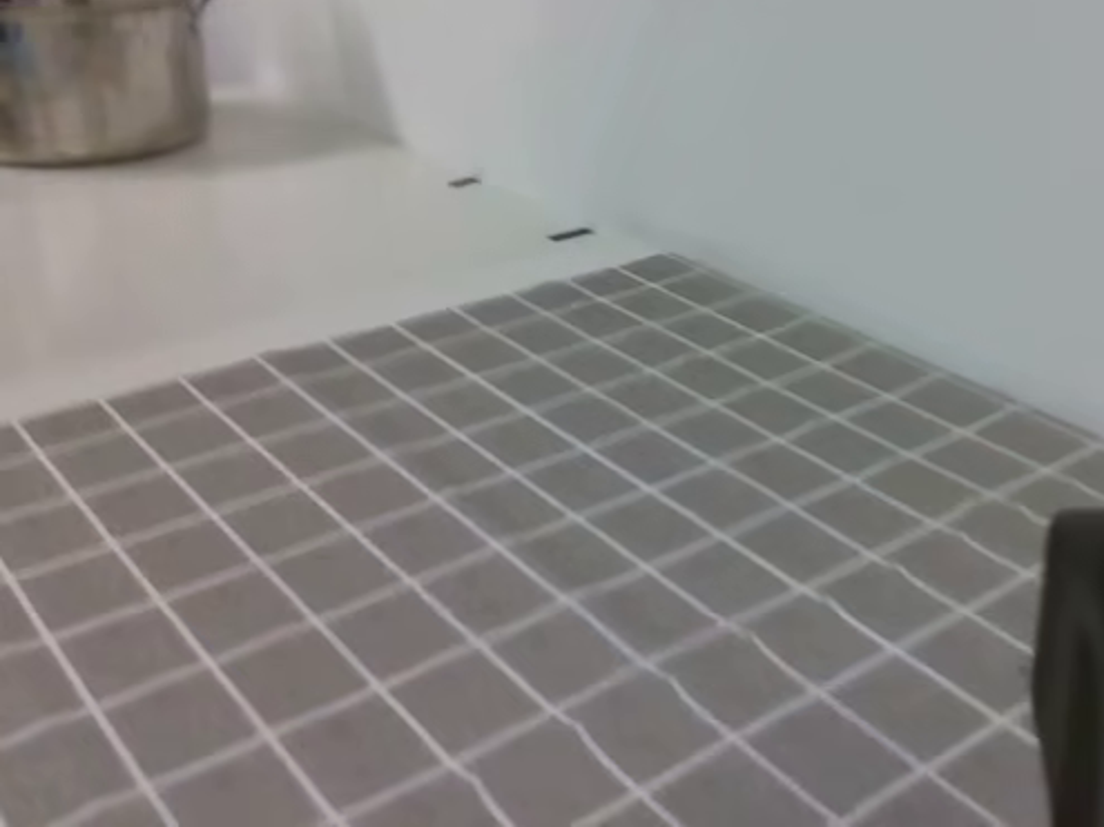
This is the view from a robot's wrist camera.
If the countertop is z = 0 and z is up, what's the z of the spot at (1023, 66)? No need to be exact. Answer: 0.16 m
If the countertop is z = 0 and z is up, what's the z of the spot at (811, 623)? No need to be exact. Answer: 0.00 m
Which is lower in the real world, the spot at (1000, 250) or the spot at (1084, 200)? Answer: the spot at (1000, 250)
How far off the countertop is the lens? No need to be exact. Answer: 0.28 m
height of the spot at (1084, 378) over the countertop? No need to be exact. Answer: 0.02 m
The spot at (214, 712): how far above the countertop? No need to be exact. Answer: 0.00 m
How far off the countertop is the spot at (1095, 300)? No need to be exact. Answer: 0.06 m
